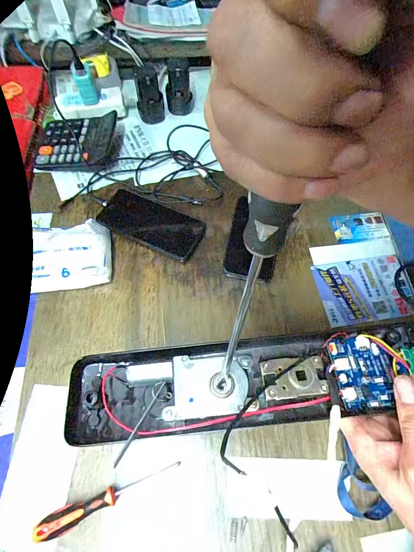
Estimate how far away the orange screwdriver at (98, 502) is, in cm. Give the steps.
Edge pixels: (36, 542), (176, 461)
Physical size across the view ≈ 17.7 cm
Size in the image = √((176 - 36)² + (542 - 461)²) = 162 px
Focal length ≈ 310 px
Distance from the camera = focal length × physical size / size in the image = 310 × 17.7 / 162 = 33.9 cm
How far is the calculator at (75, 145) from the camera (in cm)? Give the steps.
Edge pixels: (37, 147), (116, 147)
Physical size across the view ≈ 14.1 cm
Size in the image = 116 - 37 = 79 px
Distance from the camera = focal length × physical size / size in the image = 310 × 14.1 / 79 = 55.3 cm
